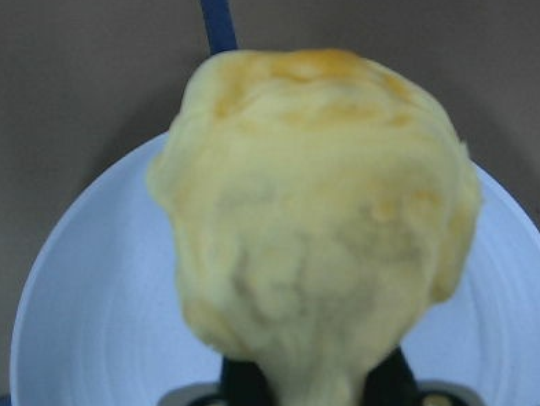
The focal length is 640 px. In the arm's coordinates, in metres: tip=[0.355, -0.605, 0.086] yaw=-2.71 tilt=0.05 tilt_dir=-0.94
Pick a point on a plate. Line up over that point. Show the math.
Plate: pixel (106, 344)
Where the gripper would land: (306, 354)
Error right in the image ≈ -0.072 m
Error up in the image ≈ -0.030 m
Image right, in the arm's axes = (cos(yaw), sin(yaw)) = (cos(-2.71), sin(-2.71)) = (-0.908, -0.418)
Image up, in the arm's axes = (-sin(yaw), cos(yaw)) = (0.418, -0.908)
Move = error right × image right + error up × image up = -0.072 × (-0.908, -0.418) + (-0.030) × (0.418, -0.908) = (0.053, 0.057) m
New position = tip + move = (0.355, -0.605) + (0.053, 0.057) = (0.408, -0.548) m
Length of the move = √(0.053² + 0.057²) = 0.078 m
Lined up before moving (within 0.02 m)? 0.078 ≥ 0.02, so no
